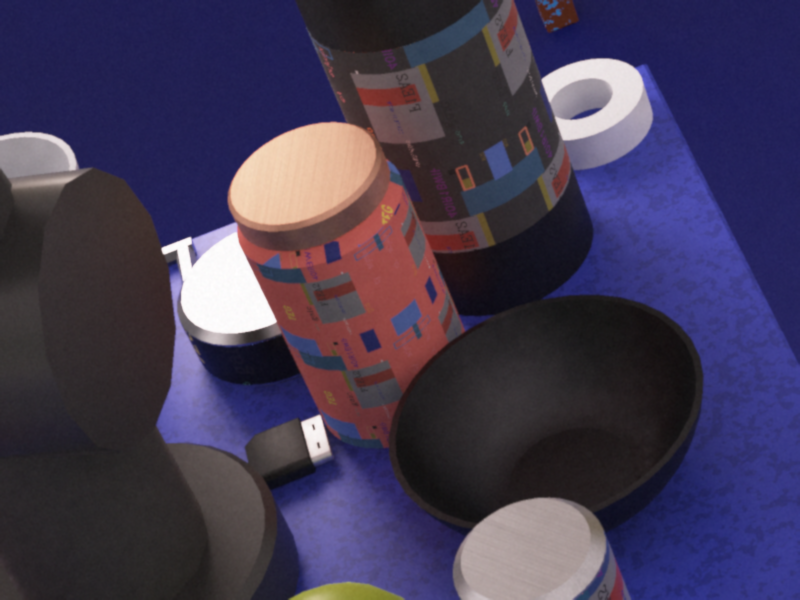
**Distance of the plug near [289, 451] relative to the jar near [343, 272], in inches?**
4.5 inches.

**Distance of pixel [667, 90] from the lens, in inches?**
95.6 inches.

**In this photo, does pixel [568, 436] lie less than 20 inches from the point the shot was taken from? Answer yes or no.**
No.

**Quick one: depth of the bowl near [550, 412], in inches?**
40.7 inches.

